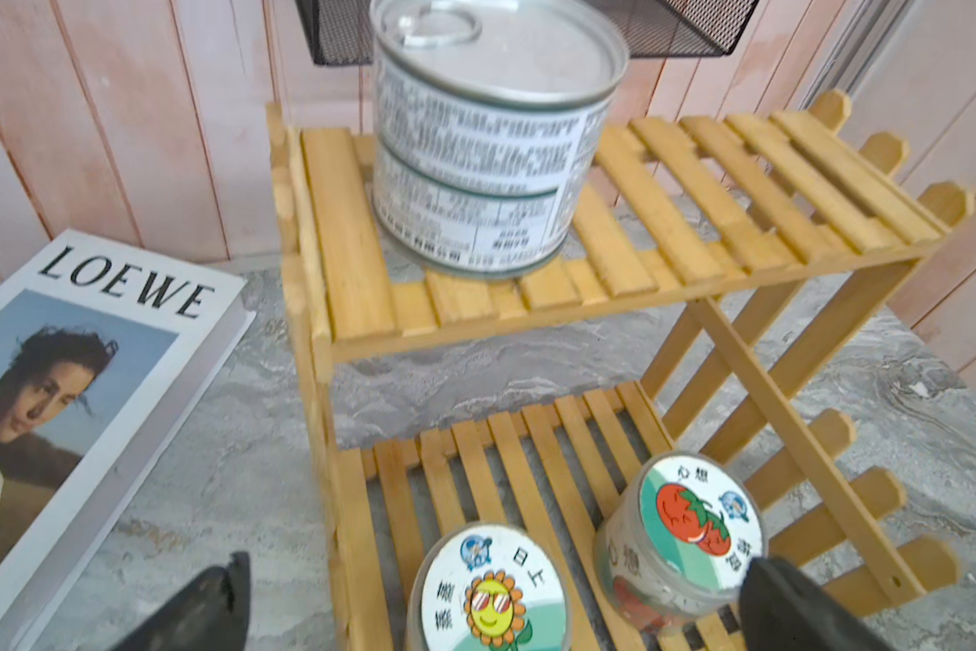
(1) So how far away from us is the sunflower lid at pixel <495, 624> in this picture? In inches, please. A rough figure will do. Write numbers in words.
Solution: Ten inches.
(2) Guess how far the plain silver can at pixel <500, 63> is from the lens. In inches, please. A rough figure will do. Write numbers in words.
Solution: Five inches.
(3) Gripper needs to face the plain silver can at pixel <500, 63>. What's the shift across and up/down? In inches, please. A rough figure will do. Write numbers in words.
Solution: Right zero inches, then up three inches.
